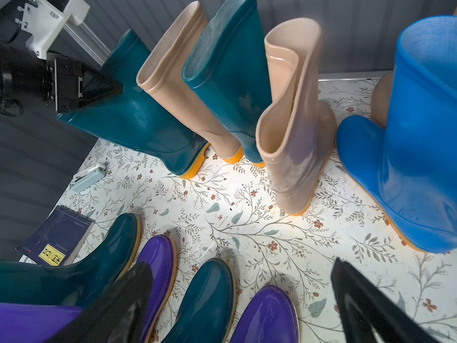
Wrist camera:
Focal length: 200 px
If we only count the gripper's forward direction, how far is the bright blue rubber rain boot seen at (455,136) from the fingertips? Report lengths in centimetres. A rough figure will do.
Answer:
8 cm in the pointing direction.
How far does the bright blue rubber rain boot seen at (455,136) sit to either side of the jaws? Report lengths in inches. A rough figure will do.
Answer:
Maybe 6 in to the right.
